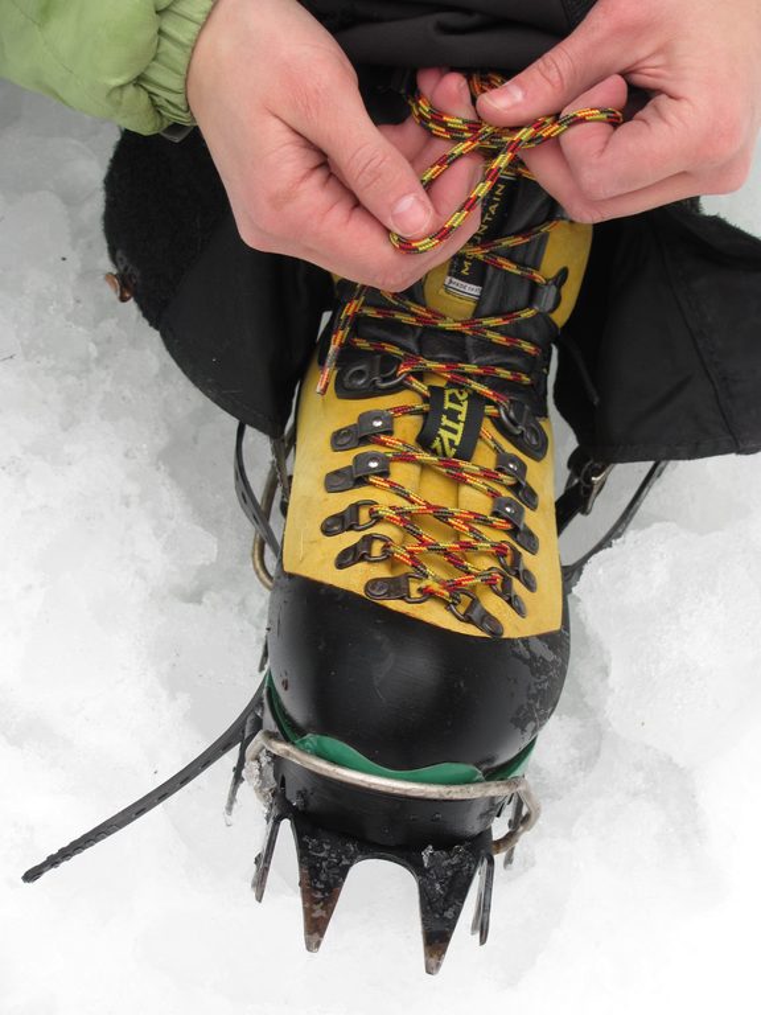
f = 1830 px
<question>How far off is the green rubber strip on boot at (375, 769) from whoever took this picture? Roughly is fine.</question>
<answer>66 cm</answer>
